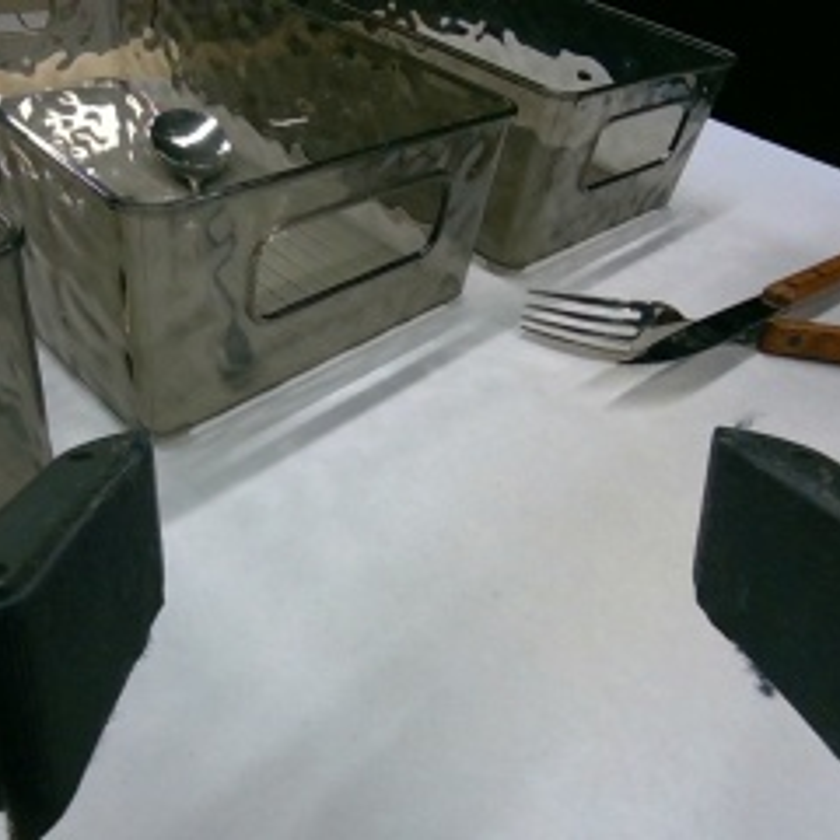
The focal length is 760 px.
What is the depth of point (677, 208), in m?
0.41
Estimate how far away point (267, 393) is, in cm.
24.7
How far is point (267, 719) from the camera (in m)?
0.17
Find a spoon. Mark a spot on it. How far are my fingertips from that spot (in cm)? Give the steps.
Where the fingertips would meet: pixel (435, 470), depth ≈ 11.4 cm
Spoon: pixel (187, 134), depth ≈ 34.0 cm
Forward = object depth - fingertip depth = 34.0 - 11.4 = 22.6 cm
Right of the fingertips ≈ -9.2 cm
Down from the fingertips ≈ -13.6 cm
Straight-line distance = √(forward² + right² + down²) = √(22.6² + (-9.2)² + (-13.6)²) = 27.9 cm
